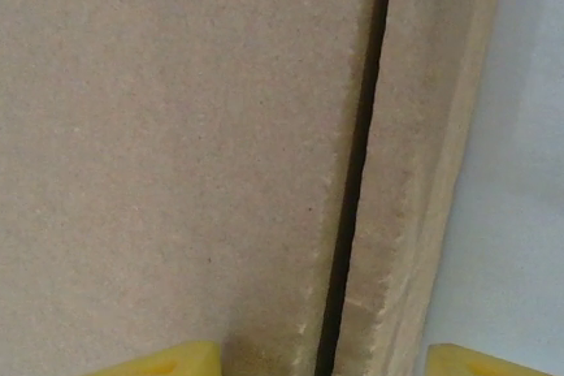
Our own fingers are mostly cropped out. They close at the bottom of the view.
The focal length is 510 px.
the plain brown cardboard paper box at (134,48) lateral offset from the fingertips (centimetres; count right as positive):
-3.6
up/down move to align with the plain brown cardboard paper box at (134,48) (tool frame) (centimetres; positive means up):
+5.1
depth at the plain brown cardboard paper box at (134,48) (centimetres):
9.8
